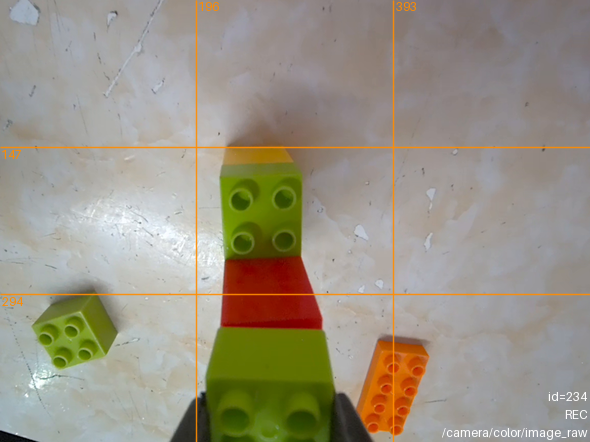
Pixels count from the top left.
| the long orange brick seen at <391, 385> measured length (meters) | 0.06 |
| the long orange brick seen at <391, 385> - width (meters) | 0.03 |
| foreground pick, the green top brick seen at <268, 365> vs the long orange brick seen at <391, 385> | green top brick |
